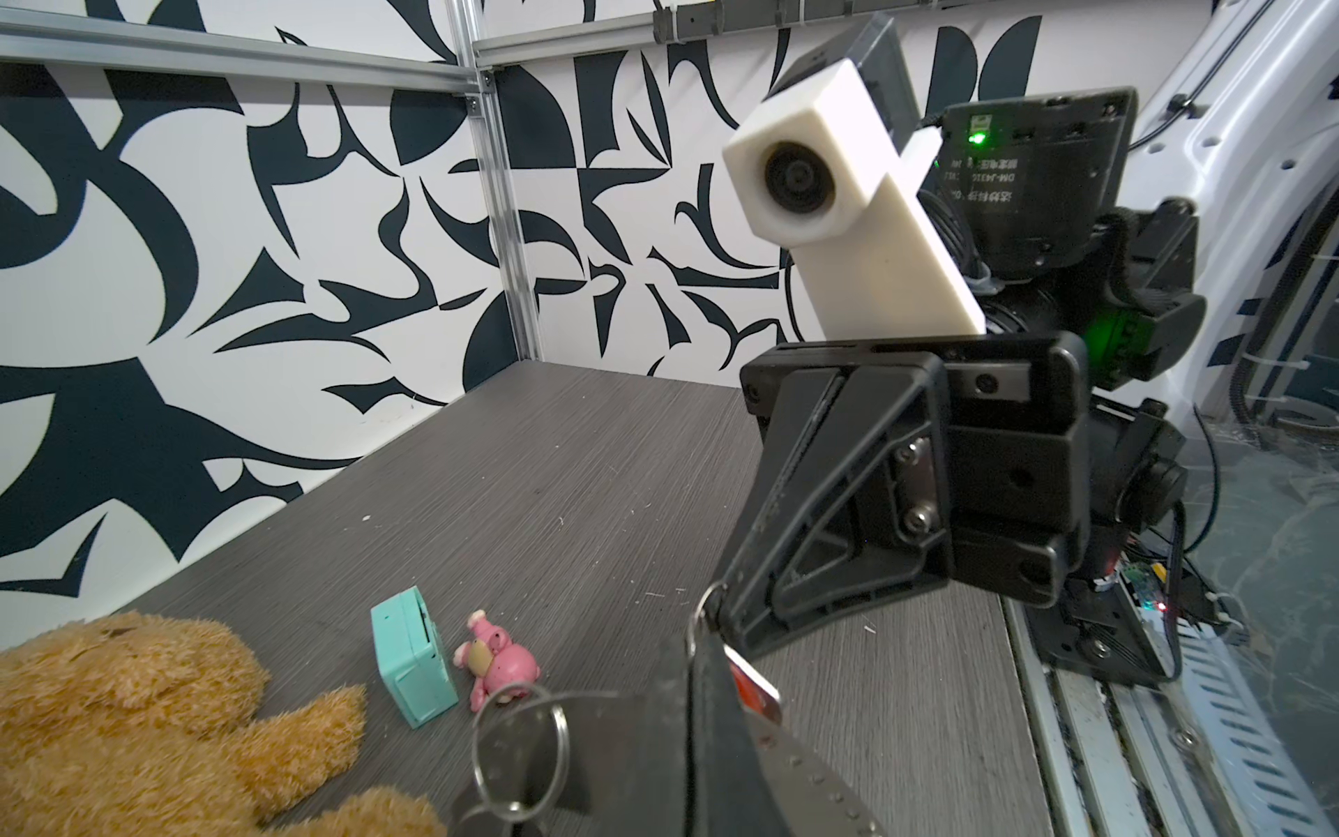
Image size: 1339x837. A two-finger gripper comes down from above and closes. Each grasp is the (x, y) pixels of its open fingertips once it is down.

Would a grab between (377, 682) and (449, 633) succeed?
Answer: Yes

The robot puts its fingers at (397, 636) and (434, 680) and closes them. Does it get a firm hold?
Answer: No

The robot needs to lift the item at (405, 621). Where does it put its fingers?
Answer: [[370, 683], [455, 634]]

